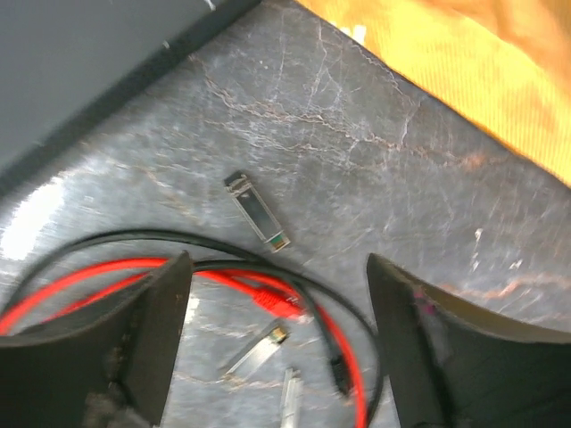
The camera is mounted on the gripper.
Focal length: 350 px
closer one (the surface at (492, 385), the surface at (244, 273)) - The surface at (492, 385).
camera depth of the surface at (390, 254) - 25.4 cm.
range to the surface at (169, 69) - 19.8 cm.
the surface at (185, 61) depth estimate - 20.2 cm.
